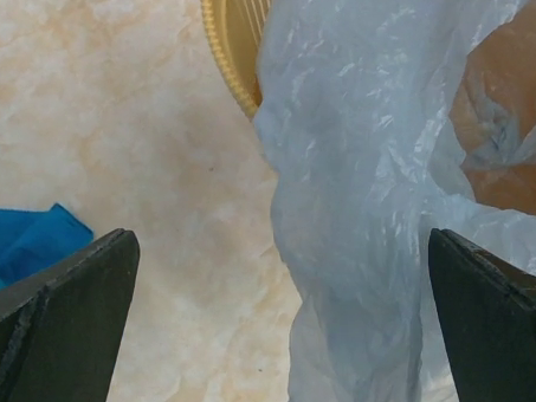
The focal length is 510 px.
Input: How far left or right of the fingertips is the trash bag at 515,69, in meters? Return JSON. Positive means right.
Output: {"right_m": 0.156}
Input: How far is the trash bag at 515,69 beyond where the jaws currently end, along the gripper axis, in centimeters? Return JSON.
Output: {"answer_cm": 19.1}
